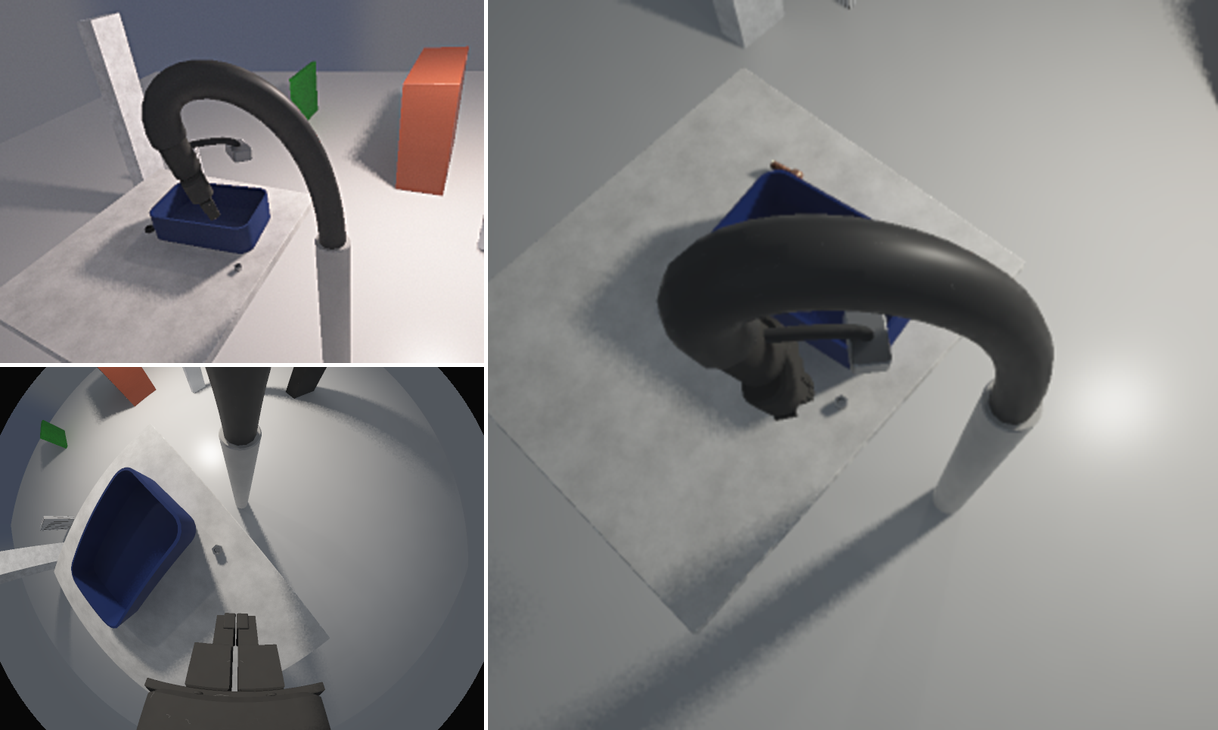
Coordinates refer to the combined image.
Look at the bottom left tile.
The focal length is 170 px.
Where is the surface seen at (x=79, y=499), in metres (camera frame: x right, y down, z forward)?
(-1.842, -0.551, 1.172)

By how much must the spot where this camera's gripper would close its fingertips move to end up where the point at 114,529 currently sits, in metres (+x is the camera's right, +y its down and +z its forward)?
(-0.307, -0.105, 0.197)

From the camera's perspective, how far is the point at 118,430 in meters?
1.09

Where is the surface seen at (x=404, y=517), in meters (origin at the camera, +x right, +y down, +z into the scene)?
(1.797, -0.339, 1.192)

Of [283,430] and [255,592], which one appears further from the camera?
[283,430]

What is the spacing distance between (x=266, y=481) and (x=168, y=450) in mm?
980

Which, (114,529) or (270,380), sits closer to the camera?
(114,529)

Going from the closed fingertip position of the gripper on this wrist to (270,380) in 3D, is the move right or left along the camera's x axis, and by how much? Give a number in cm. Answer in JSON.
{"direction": "right", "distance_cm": 30.0}

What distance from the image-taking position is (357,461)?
1141 mm

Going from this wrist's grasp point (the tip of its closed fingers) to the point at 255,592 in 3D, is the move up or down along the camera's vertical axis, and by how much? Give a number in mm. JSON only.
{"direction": "down", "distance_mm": 33}

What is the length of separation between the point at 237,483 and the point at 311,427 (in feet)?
3.95

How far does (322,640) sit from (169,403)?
2.04m

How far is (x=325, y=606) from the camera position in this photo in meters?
1.28

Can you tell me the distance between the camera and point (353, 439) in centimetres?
111.5

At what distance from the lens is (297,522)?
120.9 cm

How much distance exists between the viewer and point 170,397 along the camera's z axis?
106.7 cm

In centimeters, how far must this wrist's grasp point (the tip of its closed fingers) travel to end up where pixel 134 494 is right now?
35.7

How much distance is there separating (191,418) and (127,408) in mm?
939

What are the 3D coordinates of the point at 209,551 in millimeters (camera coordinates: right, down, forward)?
(-65, 5, 330)

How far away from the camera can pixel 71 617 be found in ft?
4.40

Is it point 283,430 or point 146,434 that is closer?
point 146,434

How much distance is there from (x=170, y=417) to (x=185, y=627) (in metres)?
1.66

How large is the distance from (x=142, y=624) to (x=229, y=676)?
403mm

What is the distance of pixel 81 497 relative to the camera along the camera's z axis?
1170 mm

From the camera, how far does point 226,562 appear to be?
13.09 inches
